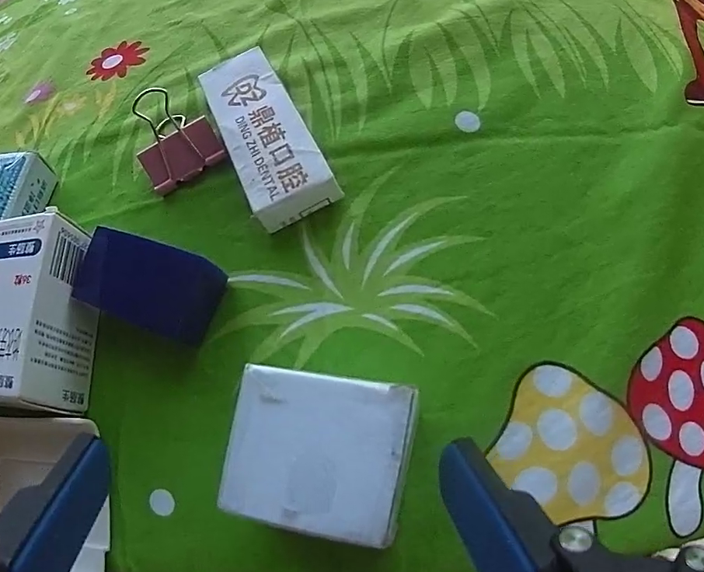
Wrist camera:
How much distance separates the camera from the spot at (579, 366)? 14.1 centimetres
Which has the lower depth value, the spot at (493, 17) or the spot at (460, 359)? the spot at (460, 359)
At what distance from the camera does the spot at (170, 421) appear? 15.1 centimetres
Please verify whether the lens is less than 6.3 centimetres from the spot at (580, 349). nope
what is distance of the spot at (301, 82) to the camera 19.2 centimetres
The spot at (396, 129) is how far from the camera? 17.8 centimetres
